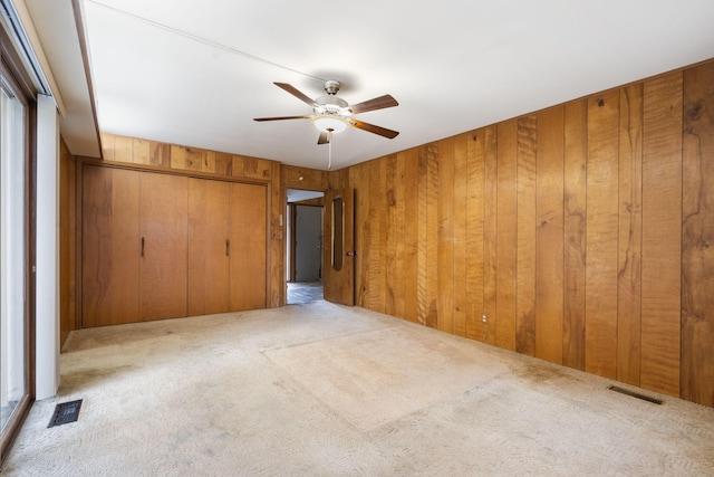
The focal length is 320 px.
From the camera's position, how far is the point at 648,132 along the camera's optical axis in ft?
8.14

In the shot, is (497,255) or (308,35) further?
(497,255)

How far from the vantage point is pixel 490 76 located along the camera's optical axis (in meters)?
2.48

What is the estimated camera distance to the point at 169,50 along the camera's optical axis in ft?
7.09

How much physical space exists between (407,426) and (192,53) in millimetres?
2807

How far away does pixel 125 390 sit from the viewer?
7.82 ft

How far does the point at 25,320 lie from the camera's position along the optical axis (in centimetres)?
212

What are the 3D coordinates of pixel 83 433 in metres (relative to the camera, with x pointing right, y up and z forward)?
(-1.58, -1.12, 1.86)

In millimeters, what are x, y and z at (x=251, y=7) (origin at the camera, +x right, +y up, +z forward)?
(-576, 1261, 1759)

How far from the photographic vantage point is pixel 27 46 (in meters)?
1.68

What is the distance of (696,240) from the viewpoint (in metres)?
2.27

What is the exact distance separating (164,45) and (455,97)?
2263 millimetres

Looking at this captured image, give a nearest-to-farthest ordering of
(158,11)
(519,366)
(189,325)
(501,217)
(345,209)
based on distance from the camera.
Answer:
1. (158,11)
2. (519,366)
3. (501,217)
4. (189,325)
5. (345,209)

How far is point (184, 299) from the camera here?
4.57 m

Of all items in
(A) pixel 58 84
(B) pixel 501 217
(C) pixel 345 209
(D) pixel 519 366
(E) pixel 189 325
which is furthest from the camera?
(C) pixel 345 209

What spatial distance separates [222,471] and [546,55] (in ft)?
10.3

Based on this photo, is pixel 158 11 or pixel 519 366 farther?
pixel 519 366

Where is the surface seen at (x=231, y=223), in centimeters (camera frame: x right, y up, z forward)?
(-193, 22, 495)

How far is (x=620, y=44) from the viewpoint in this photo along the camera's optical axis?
6.74 feet

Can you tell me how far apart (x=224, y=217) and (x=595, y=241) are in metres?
4.58

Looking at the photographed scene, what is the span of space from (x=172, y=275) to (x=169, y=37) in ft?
11.0

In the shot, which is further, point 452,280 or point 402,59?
point 452,280

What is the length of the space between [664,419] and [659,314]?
75 centimetres
